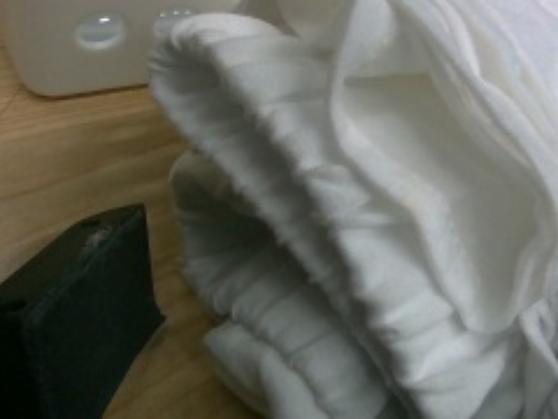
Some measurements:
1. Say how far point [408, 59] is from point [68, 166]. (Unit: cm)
Looks like 7.6 cm.
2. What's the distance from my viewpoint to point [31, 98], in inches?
It's roughly 4.5 in from the lens.
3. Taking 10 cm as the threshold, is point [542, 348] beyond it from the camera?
no
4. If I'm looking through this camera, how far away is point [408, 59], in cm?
The camera is 6.4 cm from point [408, 59].
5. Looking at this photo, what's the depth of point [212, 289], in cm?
Maybe 8.7 cm.
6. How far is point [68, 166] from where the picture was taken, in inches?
Its depth is about 4.3 in.
